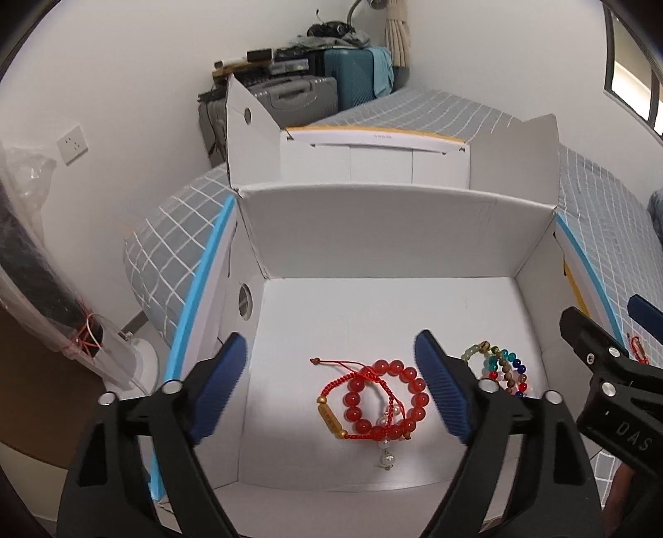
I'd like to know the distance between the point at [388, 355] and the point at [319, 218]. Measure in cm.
14.4 cm
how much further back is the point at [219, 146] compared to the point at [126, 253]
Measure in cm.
30.7 cm
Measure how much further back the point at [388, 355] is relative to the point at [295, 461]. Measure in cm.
6.1 cm
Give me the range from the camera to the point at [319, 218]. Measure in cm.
22.4 cm
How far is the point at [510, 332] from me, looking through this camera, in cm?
23.6 cm
